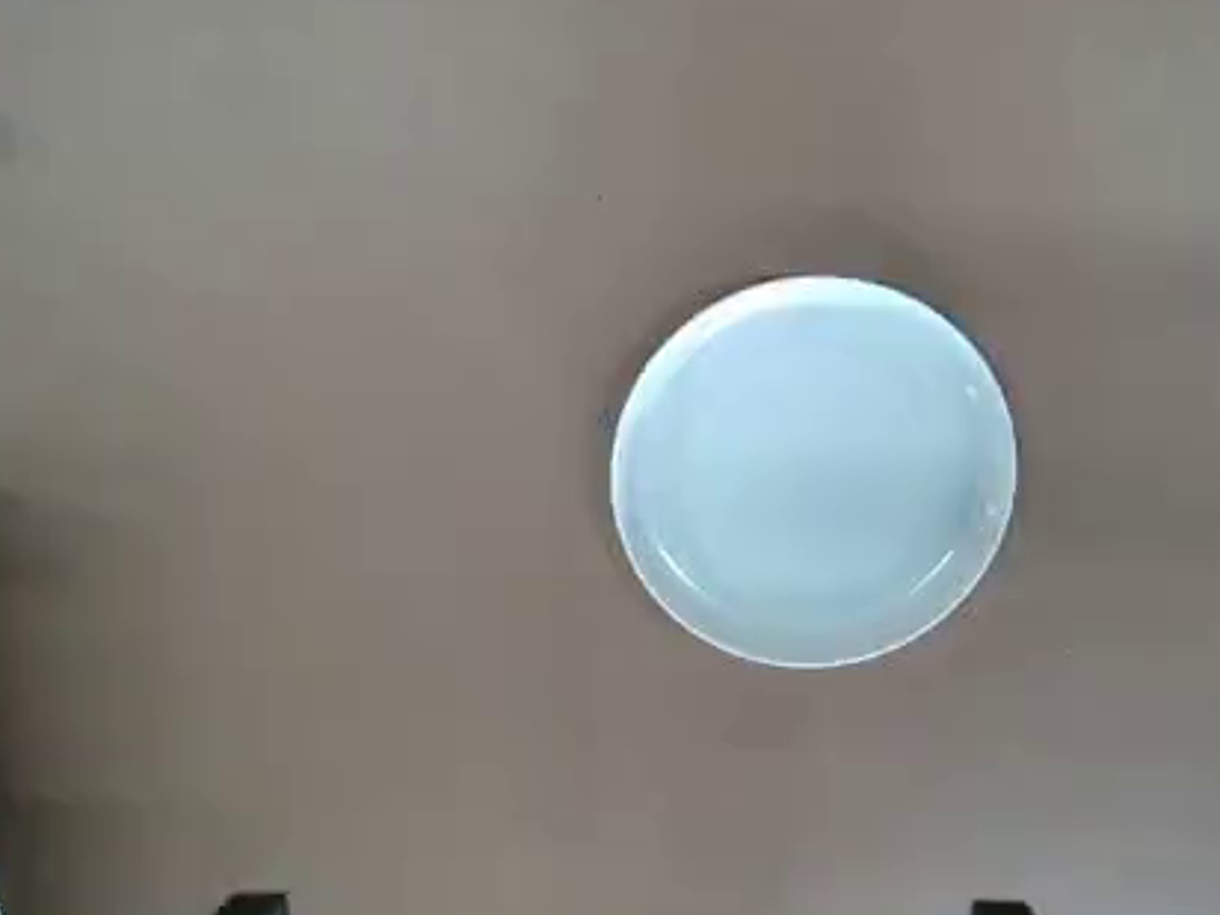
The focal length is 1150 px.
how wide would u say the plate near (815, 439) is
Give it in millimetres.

187 millimetres.

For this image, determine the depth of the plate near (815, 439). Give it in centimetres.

53.7 centimetres.

